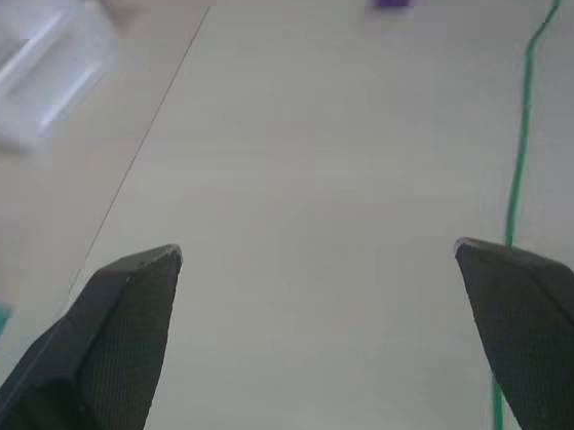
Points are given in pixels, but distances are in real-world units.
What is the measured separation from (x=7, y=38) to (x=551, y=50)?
0.384 meters

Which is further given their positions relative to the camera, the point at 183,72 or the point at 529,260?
the point at 183,72

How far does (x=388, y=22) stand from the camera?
0.958 feet

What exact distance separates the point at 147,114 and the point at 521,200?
0.914 feet

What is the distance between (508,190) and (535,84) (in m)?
0.075

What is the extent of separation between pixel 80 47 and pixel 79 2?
0.037m

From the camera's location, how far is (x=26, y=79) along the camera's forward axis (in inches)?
12.76

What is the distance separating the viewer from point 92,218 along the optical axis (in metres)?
0.296

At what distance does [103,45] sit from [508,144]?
1.141 ft

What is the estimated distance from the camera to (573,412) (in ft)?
0.203

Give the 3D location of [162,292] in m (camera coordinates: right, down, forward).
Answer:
(-0.027, 0.017, 0.087)

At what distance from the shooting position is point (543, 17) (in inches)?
10.03

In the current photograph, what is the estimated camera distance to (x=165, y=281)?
0.293 ft

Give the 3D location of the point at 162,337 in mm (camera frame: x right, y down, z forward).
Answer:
(-27, 27, 88)

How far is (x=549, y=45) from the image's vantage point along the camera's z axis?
0.800 ft

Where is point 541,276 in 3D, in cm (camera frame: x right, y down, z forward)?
(4.5, 1.1, 7.2)

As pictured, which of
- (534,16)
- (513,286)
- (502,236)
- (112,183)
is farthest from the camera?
(112,183)

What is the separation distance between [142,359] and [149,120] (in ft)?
0.949

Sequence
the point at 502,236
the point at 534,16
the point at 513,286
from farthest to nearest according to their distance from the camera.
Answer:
the point at 534,16, the point at 502,236, the point at 513,286

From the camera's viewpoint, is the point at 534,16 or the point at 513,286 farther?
the point at 534,16

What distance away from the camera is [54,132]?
0.354m

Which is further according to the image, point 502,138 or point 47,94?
point 47,94

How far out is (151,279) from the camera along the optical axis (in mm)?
80
